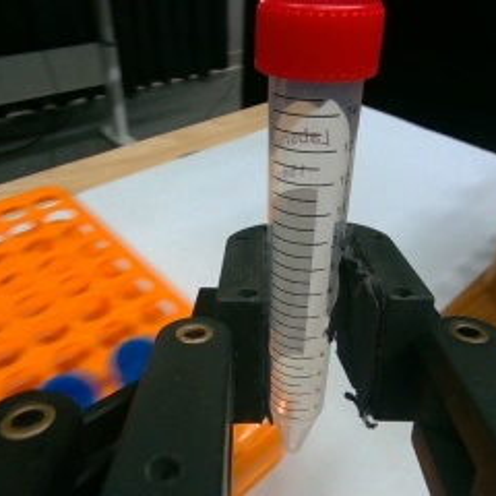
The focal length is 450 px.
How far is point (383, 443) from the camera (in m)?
0.231
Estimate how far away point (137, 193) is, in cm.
40.8
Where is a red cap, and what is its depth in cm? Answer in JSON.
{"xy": [319, 36], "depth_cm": 6.0}
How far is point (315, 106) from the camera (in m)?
0.067
